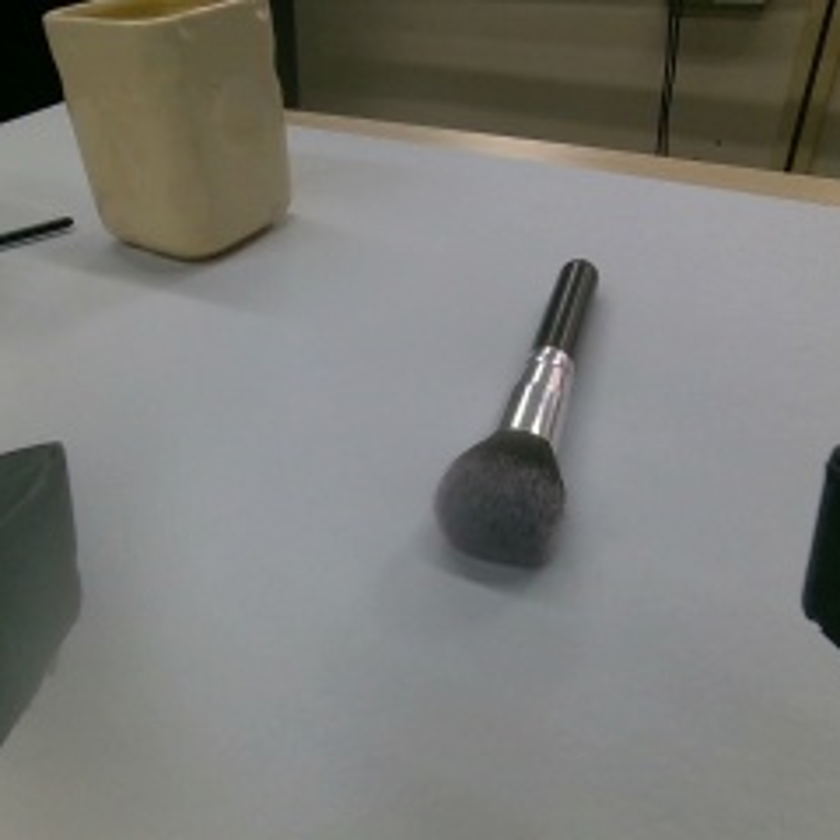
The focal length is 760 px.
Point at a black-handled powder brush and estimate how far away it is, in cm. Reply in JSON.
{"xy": [502, 495], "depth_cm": 19.4}
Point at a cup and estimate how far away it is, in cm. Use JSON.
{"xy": [166, 75], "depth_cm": 31.5}
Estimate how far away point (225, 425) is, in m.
0.26
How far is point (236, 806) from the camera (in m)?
0.16
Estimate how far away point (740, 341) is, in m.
0.28
